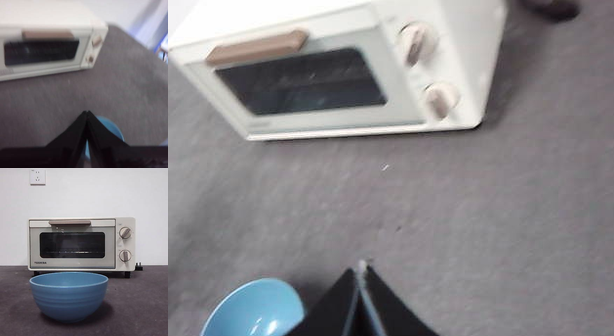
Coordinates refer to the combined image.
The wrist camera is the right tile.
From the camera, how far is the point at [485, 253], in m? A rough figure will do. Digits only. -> 0.43
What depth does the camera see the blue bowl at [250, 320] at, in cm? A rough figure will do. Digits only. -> 46
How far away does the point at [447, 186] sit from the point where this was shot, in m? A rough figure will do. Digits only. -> 0.50
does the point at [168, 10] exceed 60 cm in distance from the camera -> Yes
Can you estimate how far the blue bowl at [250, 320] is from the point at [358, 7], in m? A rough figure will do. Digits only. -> 0.34
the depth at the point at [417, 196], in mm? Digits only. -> 511
